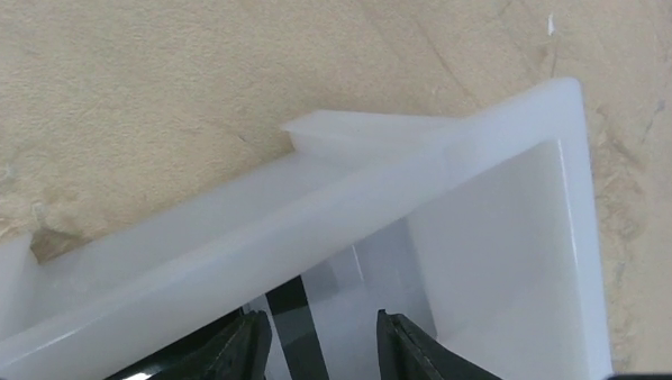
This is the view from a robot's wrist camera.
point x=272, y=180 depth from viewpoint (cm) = 15.0
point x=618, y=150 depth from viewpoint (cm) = 24.2
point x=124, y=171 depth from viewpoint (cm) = 14.0
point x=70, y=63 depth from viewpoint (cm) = 13.0
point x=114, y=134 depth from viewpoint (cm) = 13.7
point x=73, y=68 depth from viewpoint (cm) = 13.0
